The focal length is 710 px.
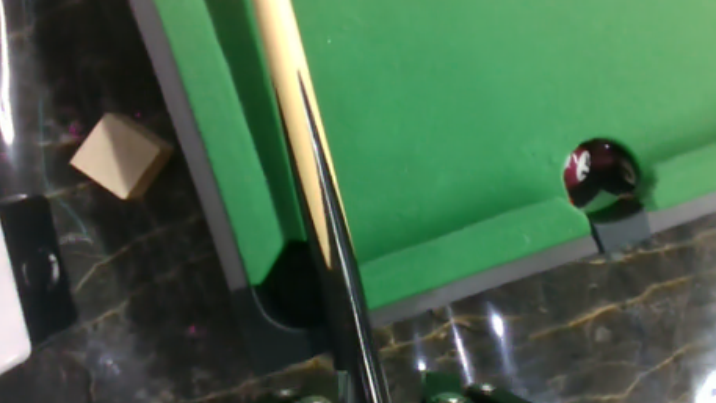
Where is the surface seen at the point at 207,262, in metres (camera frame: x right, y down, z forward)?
(-0.077, 0.031, 0.370)

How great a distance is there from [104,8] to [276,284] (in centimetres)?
16.4

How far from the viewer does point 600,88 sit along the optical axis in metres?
0.314

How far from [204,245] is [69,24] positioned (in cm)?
12.7

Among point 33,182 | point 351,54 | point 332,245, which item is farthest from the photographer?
point 33,182

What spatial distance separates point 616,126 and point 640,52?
0.035 metres

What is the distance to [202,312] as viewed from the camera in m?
0.372

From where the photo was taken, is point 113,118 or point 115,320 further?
point 115,320

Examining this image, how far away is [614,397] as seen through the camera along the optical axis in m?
0.381

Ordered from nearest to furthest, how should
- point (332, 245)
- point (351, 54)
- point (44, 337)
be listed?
point (332, 245)
point (351, 54)
point (44, 337)

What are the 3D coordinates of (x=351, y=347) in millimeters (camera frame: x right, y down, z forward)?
(-3, 60, 296)

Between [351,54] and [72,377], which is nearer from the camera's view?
[351,54]

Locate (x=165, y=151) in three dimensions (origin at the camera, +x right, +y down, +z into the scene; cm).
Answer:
(-9.3, -2.4, 34.8)

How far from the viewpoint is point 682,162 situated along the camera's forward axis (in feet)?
0.994

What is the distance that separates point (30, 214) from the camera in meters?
0.336

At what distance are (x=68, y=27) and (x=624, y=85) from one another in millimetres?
269

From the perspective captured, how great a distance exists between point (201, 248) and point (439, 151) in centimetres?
13.7

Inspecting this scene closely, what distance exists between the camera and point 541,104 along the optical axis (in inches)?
12.40

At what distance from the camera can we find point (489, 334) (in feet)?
1.235

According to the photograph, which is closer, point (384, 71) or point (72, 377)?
point (384, 71)

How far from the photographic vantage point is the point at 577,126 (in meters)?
0.316

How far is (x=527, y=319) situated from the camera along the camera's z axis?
1.233 feet

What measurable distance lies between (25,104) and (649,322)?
34.1 centimetres
